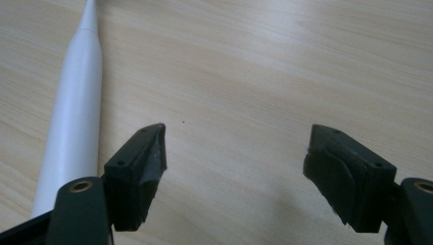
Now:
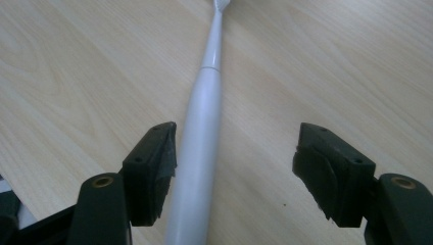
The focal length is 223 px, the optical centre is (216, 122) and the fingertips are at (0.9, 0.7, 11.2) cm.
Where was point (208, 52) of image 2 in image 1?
[84, 18]
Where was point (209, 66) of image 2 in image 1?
[86, 29]
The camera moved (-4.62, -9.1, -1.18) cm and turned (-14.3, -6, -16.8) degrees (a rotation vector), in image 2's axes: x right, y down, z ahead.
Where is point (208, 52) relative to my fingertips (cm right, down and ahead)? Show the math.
In image 1: (84, 18)
Lens distortion: small
Without the rotation = (84, 18) rotated by (14.3, 6, 16.8) degrees = (141, -89)
Shift in y = -89 - 52 = -141 px
Pixels from centre = -89 - 122 = -211 px
Depth = (focal length * move down - pixels from centre * move ahead) / shift = (223 * (-9.1) - (-211) * (-1.18)) / (-141) = (-2029.3 - 248.98) / (-141) = -2278.28 / (-141) = 16.2 cm
Right of the camera = (x - centre x) * depth / focal length = (208 - 216) * 16.2 / 223 = -0.6 cm
Down from the camera = (y - centre y) * depth / focal length = (52 - 122) * 16.2 / 223 = -5.1 cm
From the fingertips = (right, down, depth) - fingertips = (-0.6, -5.1, 16.2) - (0.9, 0.7, 11.2) = (-1.5, -5.8, 5.0) cm
Is that point where the fingertips would close? no
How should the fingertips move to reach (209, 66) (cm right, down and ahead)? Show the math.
In image 1: (86, 29)
Lens distortion: small
Without the rotation = (86, 29) rotated by (14.3, 6, 16.8) degrees = (140, -75)
Shift in y = -75 - 66 = -141 px
Pixels from centre = -75 - 122 = -197 px
Depth = (focal length * move down - pixels from centre * move ahead) / shift = (223 * (-9.1) - (-197) * (-1.18)) / (-141) = (-2029.3 - 232.46) / (-141) = -2261.76 / (-141) = 16.0 cm
Right of the camera = (x - centre x) * depth / focal length = (209 - 216) * 16.0 / 223 = -0.5 cm
Down from the camera = (y - centre y) * depth / focal length = (66 - 122) * 16.0 / 223 = -4.0 cm
From the fingertips = (right, down, depth) - fingertips = (-0.5, -4.0, 16.0) - (0.9, 0.7, 11.2) = (-1.4, -4.7, 4.8) cm
Is that point where the fingertips would close? no
